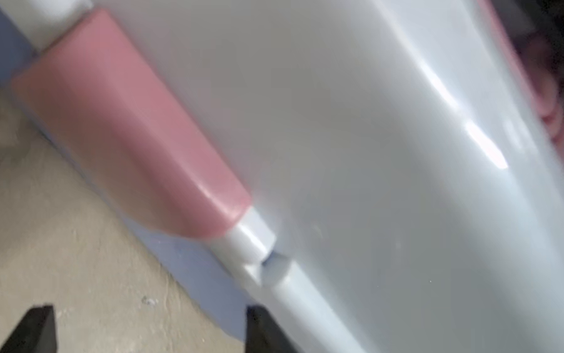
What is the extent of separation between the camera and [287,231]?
9.4cm

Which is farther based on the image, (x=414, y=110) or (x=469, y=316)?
(x=469, y=316)

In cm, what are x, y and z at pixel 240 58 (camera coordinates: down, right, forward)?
(-1.7, -0.6, 6.5)

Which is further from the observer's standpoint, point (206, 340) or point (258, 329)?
point (206, 340)

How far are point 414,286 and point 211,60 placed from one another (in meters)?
0.06

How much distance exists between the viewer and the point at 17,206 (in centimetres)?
12.7

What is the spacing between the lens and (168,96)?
73 mm

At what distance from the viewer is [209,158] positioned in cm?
8.0

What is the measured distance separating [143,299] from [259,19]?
136mm

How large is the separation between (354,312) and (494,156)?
4.9 centimetres

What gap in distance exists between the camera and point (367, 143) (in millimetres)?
72

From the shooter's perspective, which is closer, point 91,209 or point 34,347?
point 34,347

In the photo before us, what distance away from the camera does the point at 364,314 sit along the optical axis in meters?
0.11

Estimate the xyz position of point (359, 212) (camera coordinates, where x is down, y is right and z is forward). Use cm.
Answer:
(0.5, 1.2, 8.3)

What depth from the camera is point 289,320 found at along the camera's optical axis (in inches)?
4.20

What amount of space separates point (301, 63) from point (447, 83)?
19 mm

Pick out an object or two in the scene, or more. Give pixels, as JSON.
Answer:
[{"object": "pink latch", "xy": [129, 130]}]

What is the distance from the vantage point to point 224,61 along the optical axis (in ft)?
0.22
